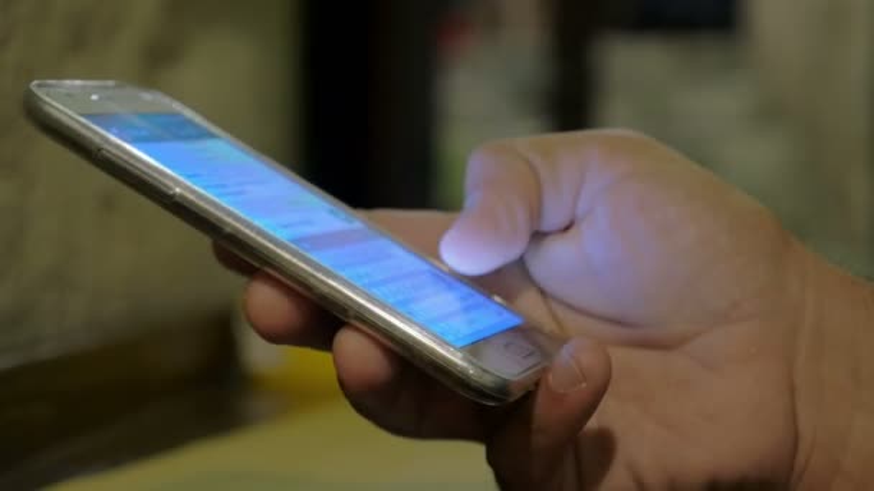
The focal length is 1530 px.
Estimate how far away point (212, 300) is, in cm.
50.1
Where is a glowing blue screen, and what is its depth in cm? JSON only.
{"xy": [311, 226], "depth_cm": 34.9}
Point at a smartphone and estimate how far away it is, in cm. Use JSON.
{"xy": [296, 236], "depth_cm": 33.6}
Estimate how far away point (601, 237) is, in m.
0.393
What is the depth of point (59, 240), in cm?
41.9
